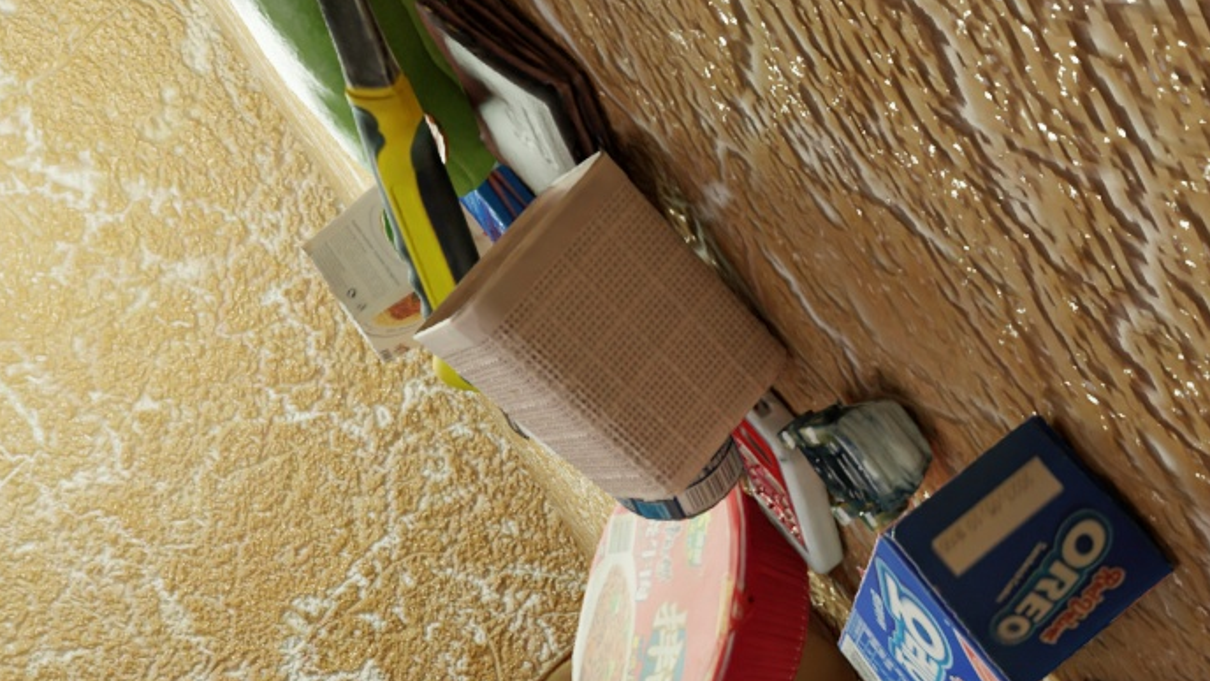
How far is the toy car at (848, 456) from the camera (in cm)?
55.7
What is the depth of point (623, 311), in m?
0.59
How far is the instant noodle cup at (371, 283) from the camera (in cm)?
108.0
